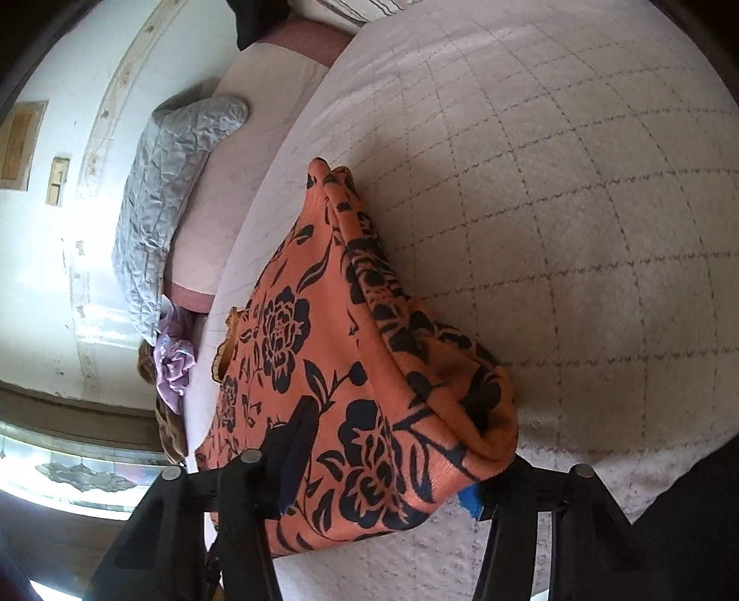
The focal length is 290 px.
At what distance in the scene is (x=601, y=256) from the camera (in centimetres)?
8.3

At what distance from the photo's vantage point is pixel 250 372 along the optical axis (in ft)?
0.84

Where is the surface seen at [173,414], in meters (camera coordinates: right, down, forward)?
(-0.669, 0.299, 0.742)

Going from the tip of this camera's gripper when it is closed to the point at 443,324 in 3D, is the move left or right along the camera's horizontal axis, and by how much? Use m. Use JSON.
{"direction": "right", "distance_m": 0.033}

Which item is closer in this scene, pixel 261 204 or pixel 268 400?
pixel 268 400

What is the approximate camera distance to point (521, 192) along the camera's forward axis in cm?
11.2

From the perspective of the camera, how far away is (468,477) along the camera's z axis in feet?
0.21

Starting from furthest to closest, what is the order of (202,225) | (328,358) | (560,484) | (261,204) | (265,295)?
(202,225) → (261,204) → (265,295) → (328,358) → (560,484)

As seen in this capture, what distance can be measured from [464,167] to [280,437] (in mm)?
161

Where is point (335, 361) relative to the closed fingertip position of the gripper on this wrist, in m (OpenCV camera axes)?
(-0.022, -0.017, 0.022)

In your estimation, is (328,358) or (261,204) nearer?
(328,358)

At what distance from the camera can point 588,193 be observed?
0.09 m

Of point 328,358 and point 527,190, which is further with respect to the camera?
point 328,358

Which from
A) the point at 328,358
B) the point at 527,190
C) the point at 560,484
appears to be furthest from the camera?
the point at 328,358

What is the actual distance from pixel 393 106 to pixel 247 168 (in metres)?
0.45

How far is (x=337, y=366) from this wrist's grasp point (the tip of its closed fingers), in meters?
0.03

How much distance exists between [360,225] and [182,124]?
22.49 inches

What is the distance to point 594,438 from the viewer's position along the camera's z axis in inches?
2.97

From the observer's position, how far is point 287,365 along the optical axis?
0.613 ft

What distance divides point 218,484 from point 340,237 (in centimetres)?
12.9

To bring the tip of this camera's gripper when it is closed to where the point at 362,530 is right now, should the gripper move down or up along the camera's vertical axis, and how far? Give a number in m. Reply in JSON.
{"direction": "down", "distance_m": 0.065}

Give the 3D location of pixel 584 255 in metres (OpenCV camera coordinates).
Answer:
(0.084, -0.027, 0.089)

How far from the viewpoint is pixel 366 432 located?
12.9cm

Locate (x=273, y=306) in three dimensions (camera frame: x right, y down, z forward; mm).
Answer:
(-81, -14, 219)

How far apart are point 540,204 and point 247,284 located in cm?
40.1

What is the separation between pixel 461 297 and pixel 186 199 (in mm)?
629

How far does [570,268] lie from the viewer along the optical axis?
9.3cm
